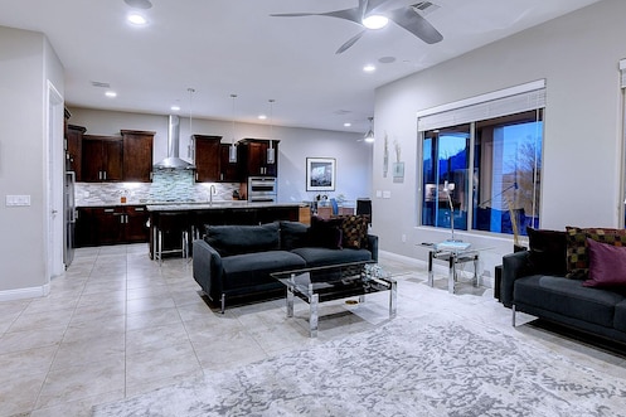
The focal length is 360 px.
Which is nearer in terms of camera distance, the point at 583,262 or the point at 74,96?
the point at 583,262

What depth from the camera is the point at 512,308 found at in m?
3.40

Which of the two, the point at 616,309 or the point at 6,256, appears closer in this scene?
the point at 616,309

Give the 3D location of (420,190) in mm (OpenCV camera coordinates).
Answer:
(1703, -283, 5657)

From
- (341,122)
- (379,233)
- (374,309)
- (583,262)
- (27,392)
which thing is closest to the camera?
(27,392)

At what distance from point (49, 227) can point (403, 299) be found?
15.0 ft

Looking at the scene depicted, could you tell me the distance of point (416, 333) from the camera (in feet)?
10.3

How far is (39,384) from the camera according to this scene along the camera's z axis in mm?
2423

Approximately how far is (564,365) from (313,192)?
8342 mm

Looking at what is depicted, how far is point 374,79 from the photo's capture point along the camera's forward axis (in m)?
6.00

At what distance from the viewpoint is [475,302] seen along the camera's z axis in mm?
3971

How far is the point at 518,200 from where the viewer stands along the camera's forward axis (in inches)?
177

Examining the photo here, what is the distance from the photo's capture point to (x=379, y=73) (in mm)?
5659

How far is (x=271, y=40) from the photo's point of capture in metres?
4.42

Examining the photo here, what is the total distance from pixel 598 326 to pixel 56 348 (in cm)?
426

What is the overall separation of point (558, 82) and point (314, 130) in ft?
24.1

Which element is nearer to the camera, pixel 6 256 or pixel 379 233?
pixel 6 256

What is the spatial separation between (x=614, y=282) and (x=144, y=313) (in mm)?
4271

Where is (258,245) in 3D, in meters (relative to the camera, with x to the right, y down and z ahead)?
(-0.66, 0.45, 4.48)

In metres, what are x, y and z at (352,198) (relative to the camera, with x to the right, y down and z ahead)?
(1.24, -0.32, 11.22)

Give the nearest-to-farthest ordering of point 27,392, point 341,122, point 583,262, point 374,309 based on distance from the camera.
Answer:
1. point 27,392
2. point 583,262
3. point 374,309
4. point 341,122

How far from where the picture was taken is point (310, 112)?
27.9ft

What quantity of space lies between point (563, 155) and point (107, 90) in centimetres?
726
